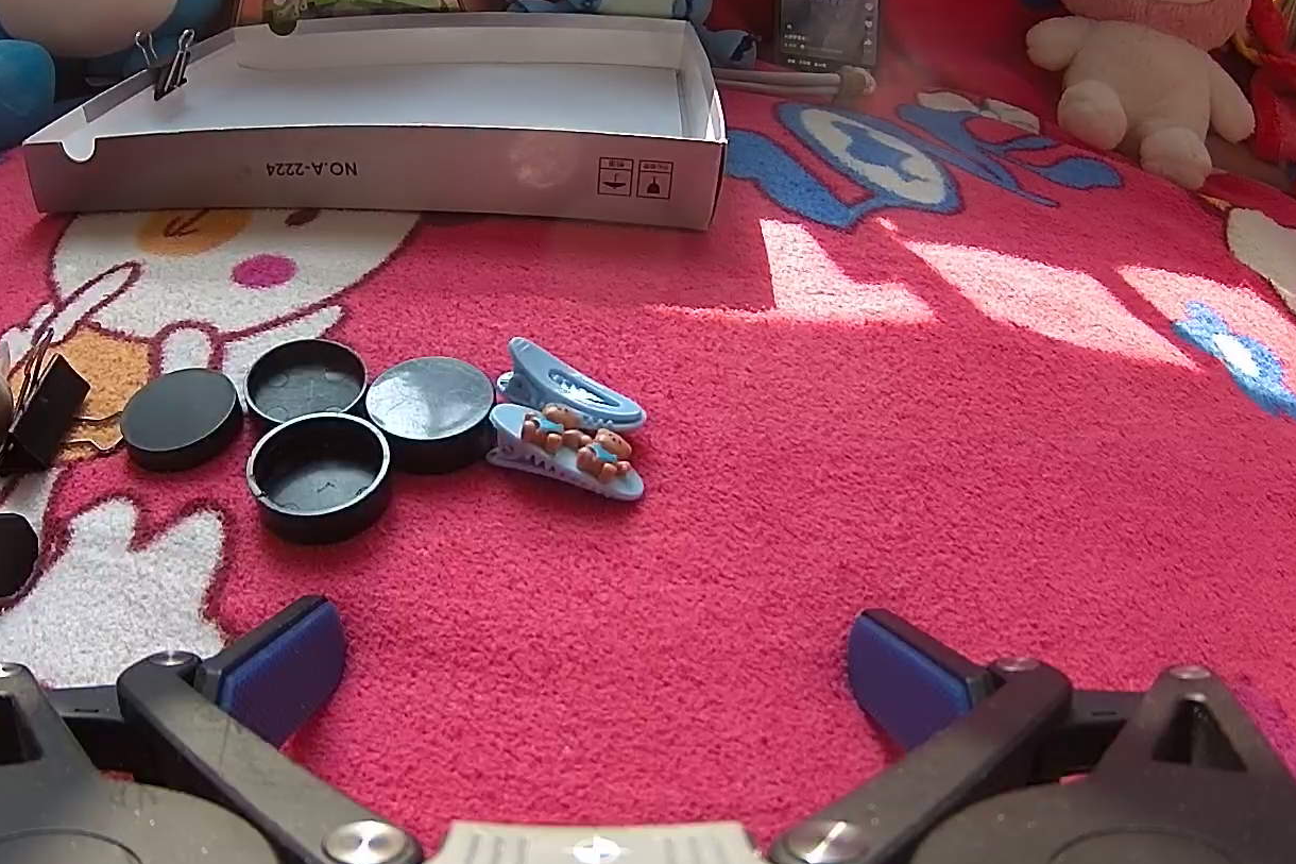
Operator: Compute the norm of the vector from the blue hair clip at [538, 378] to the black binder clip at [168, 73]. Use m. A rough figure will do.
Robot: 0.34
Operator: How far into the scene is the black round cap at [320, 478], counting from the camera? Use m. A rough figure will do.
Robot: 0.18
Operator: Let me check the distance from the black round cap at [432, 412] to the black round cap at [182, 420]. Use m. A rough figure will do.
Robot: 0.07
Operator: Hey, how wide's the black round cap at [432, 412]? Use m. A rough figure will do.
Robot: 0.03
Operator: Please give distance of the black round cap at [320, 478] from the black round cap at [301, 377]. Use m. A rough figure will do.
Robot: 0.04
